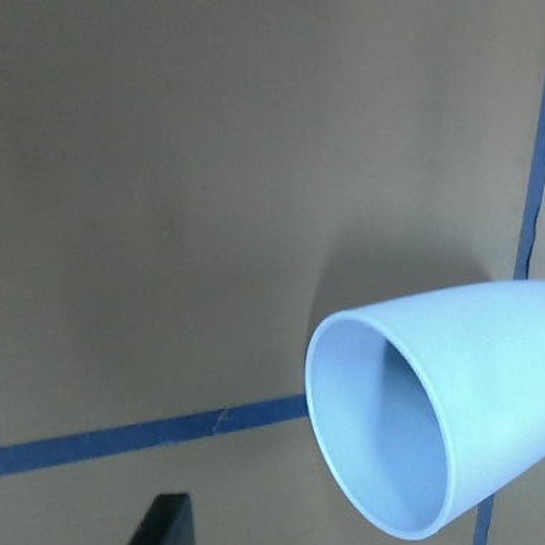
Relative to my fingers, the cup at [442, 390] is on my right.
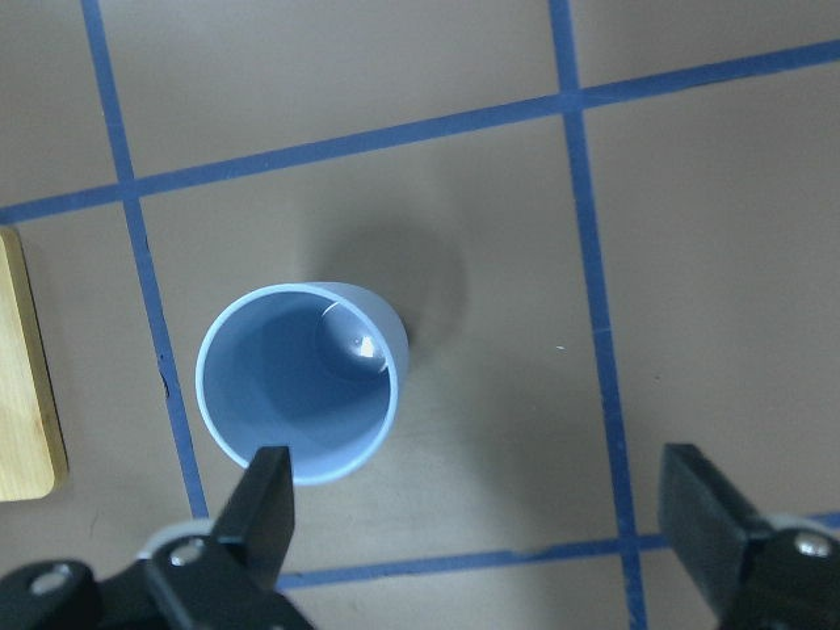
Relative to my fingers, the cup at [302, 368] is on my left.
